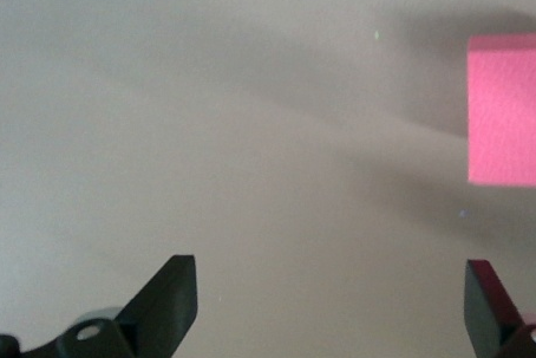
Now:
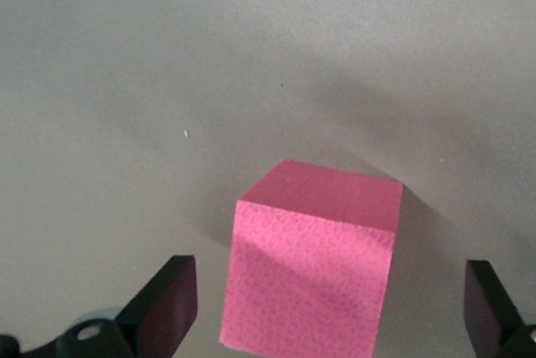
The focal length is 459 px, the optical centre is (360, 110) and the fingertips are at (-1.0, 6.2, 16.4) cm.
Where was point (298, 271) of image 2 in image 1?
[532, 104]
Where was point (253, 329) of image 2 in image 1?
[497, 163]
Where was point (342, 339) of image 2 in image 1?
out of view
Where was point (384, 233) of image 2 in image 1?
out of view
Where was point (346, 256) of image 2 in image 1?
out of view
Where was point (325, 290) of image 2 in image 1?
out of view
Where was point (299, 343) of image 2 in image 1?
out of view
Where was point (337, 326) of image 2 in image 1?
out of view
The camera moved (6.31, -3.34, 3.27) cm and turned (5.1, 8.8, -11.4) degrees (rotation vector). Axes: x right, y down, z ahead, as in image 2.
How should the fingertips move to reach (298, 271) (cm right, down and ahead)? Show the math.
Match in image 1: (532, 104)
Lens distortion: small
Without the rotation = (532, 104) rotated by (-5.1, -8.8, 11.4) degrees = (450, 170)
Parallax in x = 450 - 298 = 152 px
Pixels from centre = 450 - 360 = 90 px
Depth = (focal length × move right - pixels from centre × move ahead) / parallax = (459 × 6.31 - 90 × 3.27) / 152 = (2896.29 - 294.3) / 152 = 2601.99 / 152 = 17.1 cm
Right of the camera = (x - centre x) × depth / focal length = (298 - 360) × 17.1 / 459 = -2.3 cm
Down from the camera = (y - centre y) × depth / focal length = (271 - 110) × 17.1 / 459 = 6.0 cm
Offset = (right, down, depth) - fingertips = (-2.3, 6.0, 17.1) - (-1.0, 6.2, 16.4) = (-1.3, -0.2, 0.7) cm
Would the fingertips close on that exact spot? maybe
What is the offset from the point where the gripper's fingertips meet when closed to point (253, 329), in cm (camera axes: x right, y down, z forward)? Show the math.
Match in image 1: (497, 163)
Lens distortion: small
Without the rotation = (497, 163) rotated by (-5.1, -8.8, 11.4) degrees = (408, 221)
Parallax in x = 408 - 253 = 155 px
Pixels from centre = 408 - 360 = 48 px
Depth = (focal length × move right - pixels from centre × move ahead) / parallax = (459 × 6.31 - 48 × 3.27) / 155 = (2896.29 - 156.96) / 155 = 2739.33 / 155 = 17.7 cm
Right of the camera = (x - centre x) × depth / focal length = (253 - 360) × 17.7 / 459 = -4.1 cm
Down from the camera = (y - centre y) × depth / focal length = (329 - 110) × 17.7 / 459 = 8.4 cm
Offset = (right, down, depth) - fingertips = (-4.1, 8.4, 17.7) - (-1.0, 6.2, 16.4) = (-3.1, 2.2, 1.3) cm
Would the fingertips close on that exact spot? no
